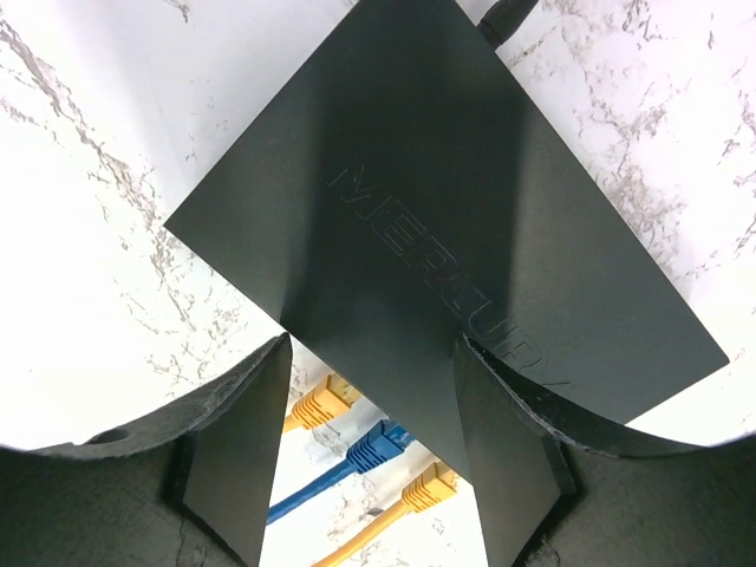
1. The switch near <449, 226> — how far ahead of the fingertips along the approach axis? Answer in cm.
Roughly 2 centimetres ahead of the tips.
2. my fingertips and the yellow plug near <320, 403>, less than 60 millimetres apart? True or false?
True.
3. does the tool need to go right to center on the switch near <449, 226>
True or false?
True.
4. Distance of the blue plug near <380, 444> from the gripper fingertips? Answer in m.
Around 0.05 metres, I'd say.
